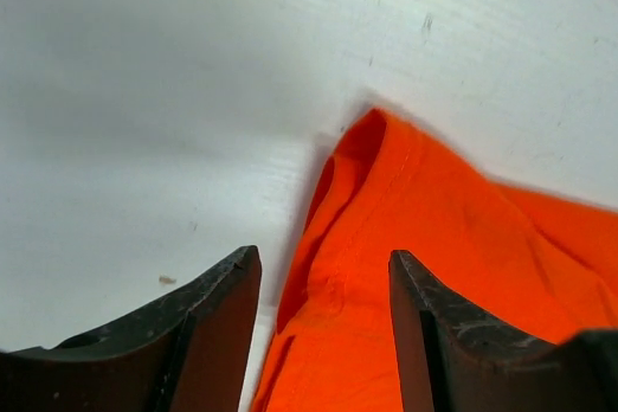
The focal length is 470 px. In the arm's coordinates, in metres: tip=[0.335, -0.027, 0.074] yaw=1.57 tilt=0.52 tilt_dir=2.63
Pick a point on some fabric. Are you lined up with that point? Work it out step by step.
Fabric: at (557, 266)
Where the gripper would land: (291, 190)
Offset right in the picture ≈ 0.143 m
Offset up in the picture ≈ -0.060 m
Picture right, in the arm's axes = (cos(yaw), sin(yaw)) = (cos(1.57), sin(1.57)) = (0.001, 1.000)
Picture up, in the arm's axes = (-sin(yaw), cos(yaw)) = (-1.000, 0.001)
Move = offset right × picture right + offset up × picture up = 0.143 × (0.001, 1.000) + (-0.060) × (-1.000, 0.001) = (0.060, 0.143) m
New position = tip + move = (0.335, -0.027) + (0.060, 0.143) = (0.395, 0.116) m
Distance to move = √(0.060² + 0.143²) = 0.155 m
Lined up (within 0.02 m)? 0.155 ≥ 0.02, so no
